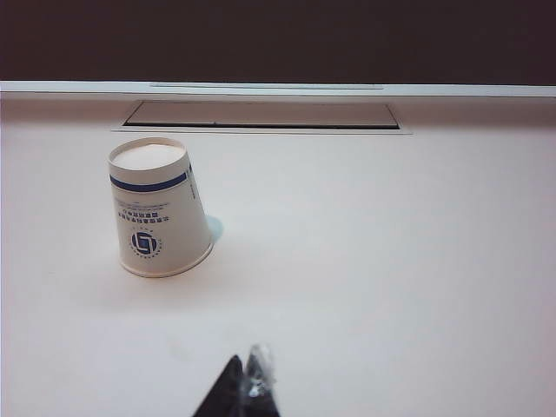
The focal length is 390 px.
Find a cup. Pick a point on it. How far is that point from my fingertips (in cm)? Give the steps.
Where the fingertips would meet: pixel (246, 361), depth ≈ 9.6 cm
Cup: pixel (165, 238), depth ≈ 28.9 cm
Ahead = object depth - fingertip depth = 28.9 - 9.6 = 19.3 cm
Right of the fingertips ≈ -7.7 cm
Down from the fingertips ≈ -1.4 cm
Distance = √(ahead² + right² + down²) = √(19.3² + (-7.7)² + (-1.4)²) = 20.8 cm
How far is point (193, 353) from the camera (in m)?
0.247
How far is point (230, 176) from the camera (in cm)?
43.3
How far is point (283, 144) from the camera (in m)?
0.504
